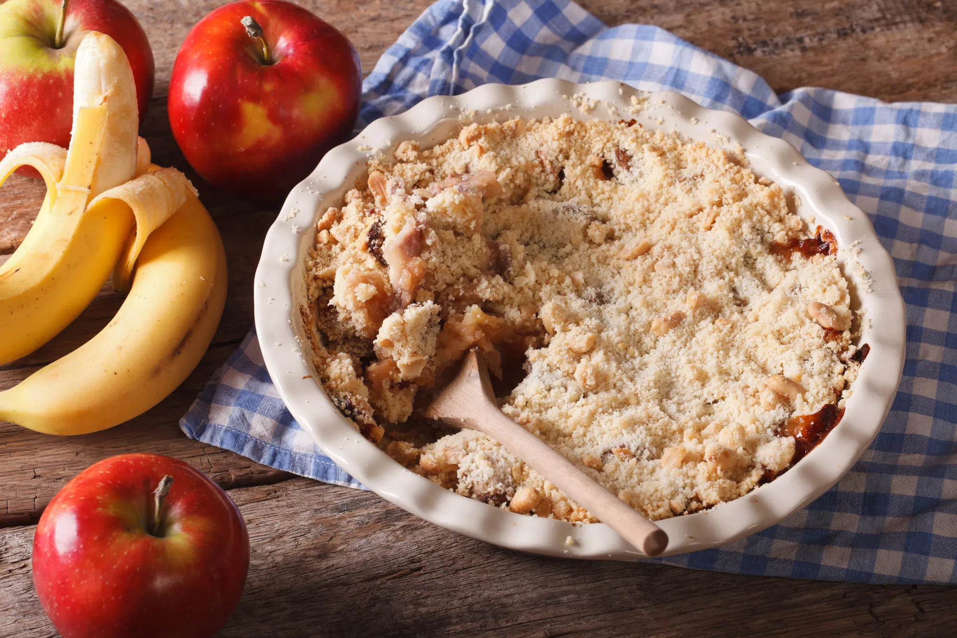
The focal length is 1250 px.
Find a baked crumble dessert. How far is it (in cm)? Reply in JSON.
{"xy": [582, 311], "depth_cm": 50.6}
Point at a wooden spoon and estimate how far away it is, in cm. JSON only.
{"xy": [538, 453], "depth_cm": 45.2}
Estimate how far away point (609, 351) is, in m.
0.496
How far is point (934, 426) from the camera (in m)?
0.541
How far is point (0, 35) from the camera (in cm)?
56.0
